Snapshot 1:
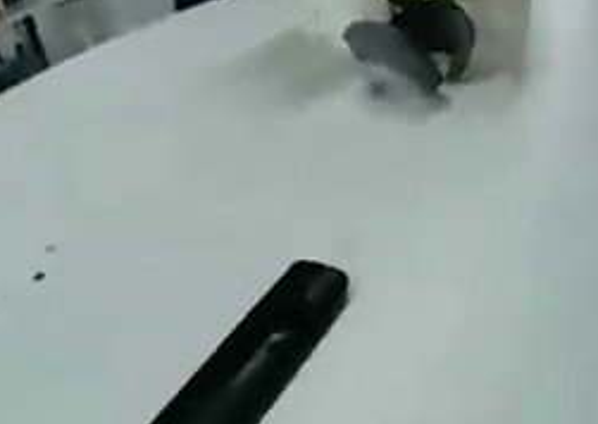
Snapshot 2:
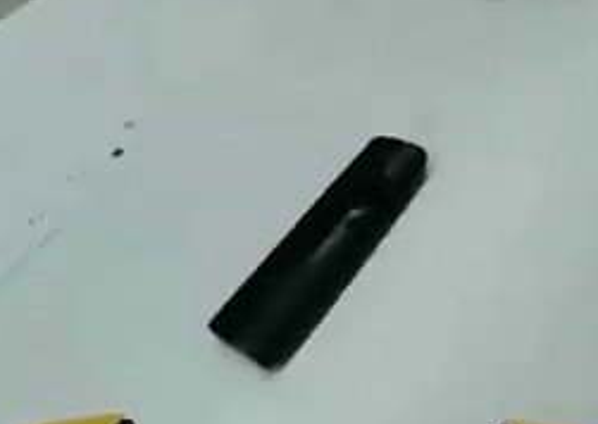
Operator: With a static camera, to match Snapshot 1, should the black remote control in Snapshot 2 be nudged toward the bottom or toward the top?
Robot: toward the bottom
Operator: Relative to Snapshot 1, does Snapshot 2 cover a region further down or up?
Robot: down
